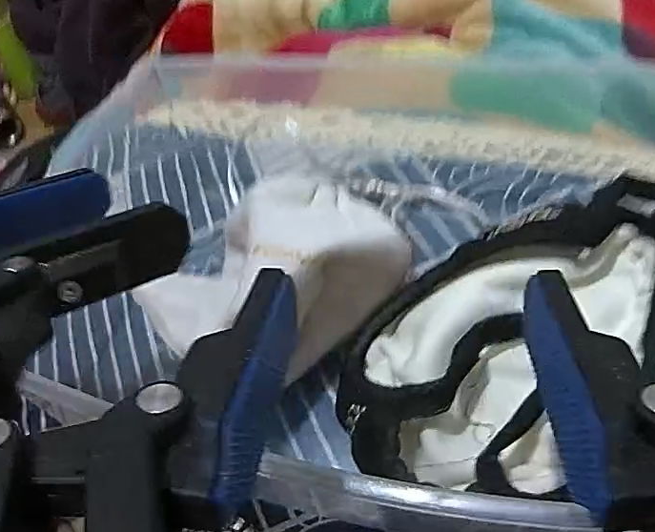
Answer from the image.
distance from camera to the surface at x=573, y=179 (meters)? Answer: 0.253
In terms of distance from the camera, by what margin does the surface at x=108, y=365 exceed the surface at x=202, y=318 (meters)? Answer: 0.056
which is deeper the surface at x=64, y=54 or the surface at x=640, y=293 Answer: surface at x=64, y=54
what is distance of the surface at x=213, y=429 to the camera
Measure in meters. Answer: 0.080
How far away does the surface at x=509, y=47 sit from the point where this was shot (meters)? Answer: 0.424
